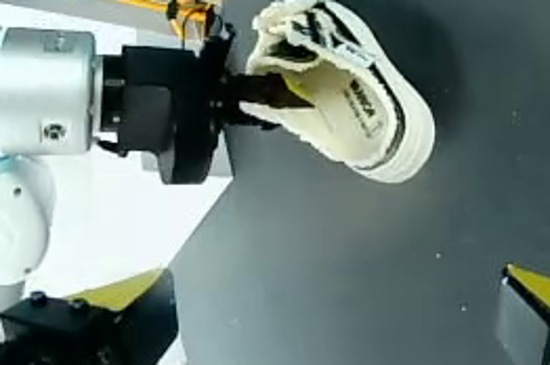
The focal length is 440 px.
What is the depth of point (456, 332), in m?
0.32
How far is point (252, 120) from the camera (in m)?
0.40
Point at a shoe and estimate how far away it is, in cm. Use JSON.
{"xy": [366, 116], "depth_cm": 37.3}
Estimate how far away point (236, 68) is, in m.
0.68
